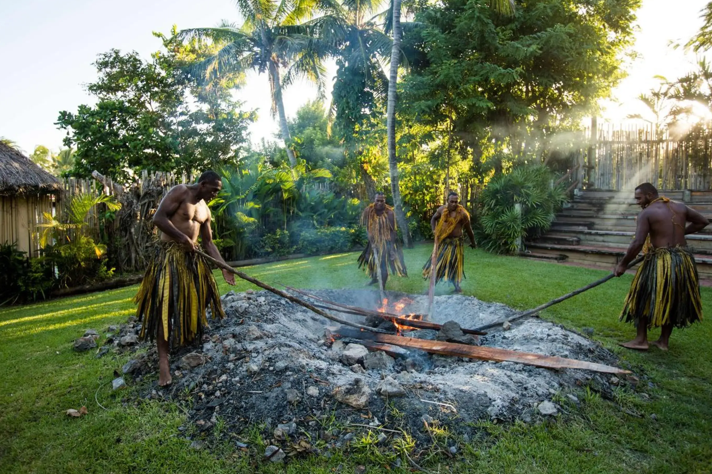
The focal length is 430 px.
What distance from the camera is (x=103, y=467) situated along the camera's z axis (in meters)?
2.48

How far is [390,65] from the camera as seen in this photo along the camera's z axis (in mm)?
12010

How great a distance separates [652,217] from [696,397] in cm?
173

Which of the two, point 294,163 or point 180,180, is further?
point 294,163

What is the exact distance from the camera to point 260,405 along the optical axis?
2.89 metres

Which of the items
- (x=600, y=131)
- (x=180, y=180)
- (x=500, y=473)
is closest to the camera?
(x=500, y=473)

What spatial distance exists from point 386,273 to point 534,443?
4.28 meters

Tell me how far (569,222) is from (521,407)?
9616 mm

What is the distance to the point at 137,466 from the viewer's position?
2.49 meters

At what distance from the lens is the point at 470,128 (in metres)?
12.6

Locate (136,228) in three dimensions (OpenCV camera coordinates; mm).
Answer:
(-4629, -184, 8976)

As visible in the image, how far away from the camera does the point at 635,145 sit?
41.7 feet

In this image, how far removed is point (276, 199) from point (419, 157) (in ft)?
18.6

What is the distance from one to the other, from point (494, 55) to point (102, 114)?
11670 millimetres

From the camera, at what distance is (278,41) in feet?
51.8

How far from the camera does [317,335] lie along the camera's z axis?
4.72 meters

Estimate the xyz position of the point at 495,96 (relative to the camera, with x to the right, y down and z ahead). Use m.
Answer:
(4.08, -4.10, 12.52)

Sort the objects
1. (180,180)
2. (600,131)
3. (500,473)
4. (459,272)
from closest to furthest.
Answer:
(500,473), (459,272), (180,180), (600,131)

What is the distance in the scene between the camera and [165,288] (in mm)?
3456

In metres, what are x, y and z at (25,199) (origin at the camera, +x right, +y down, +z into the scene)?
(-6.15, -0.69, 7.91)

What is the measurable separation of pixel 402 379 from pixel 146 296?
2184 mm

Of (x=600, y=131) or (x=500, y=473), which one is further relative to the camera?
(x=600, y=131)

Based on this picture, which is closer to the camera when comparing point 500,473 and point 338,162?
point 500,473
